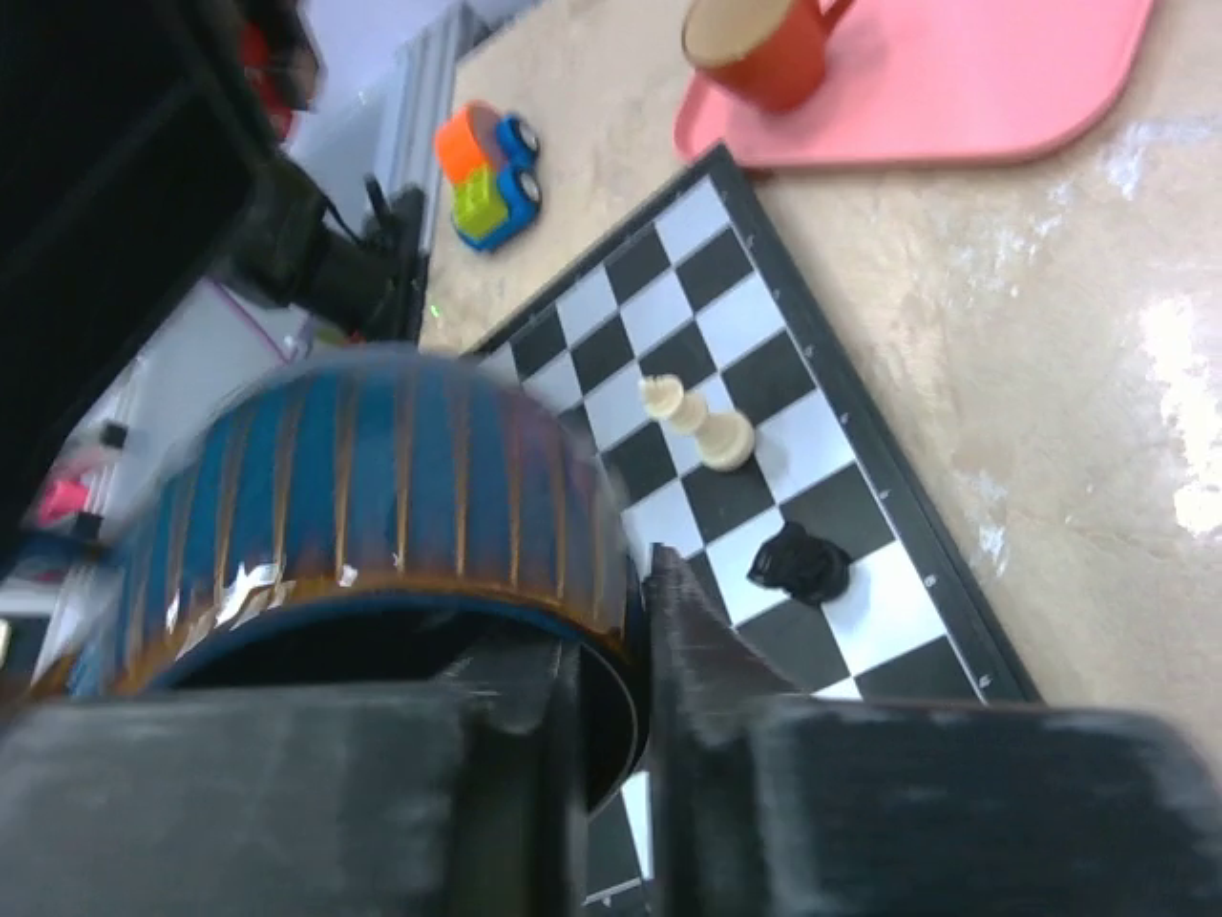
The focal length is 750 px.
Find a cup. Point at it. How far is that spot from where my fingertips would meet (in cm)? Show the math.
Where the fingertips would meet: pixel (619, 560), depth ≈ 14.9 cm
Cup: pixel (760, 48), depth ≈ 33.6 cm
Forward = object depth − fingertip depth = 33.6 − 14.9 = 18.7 cm
Right of the fingertips ≈ 6.2 cm
Down from the fingertips ≈ -20.8 cm
Straight-line distance = √(forward² + right² + down²) = √(18.7² + 6.2² + (-20.8)²) = 28.6 cm
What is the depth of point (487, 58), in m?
0.612
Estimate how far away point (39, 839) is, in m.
0.030
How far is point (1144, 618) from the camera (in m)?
0.229
